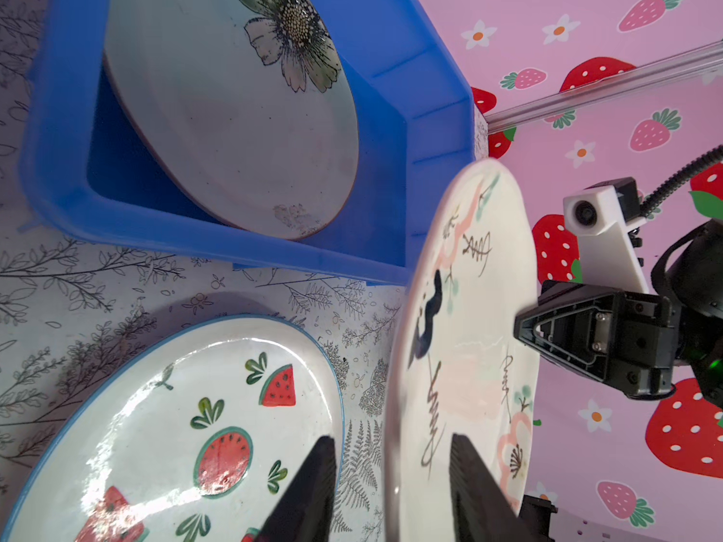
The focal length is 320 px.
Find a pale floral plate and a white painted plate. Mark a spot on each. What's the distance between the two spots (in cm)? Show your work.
Pale floral plate: pixel (461, 368), depth ≈ 15.5 cm
White painted plate: pixel (178, 454), depth ≈ 19.5 cm
Gap in the image plane ≈ 17.3 cm
Depth gap = 19.5 - 15.5 = 4.0 cm
Straight-line distance = sqrt(gap in the image plane^2 + depth gap^2) = sqrt(17.3^2 + 4.0^2) = 17.8 cm
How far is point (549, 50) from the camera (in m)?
0.646
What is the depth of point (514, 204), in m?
0.184
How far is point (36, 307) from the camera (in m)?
0.155
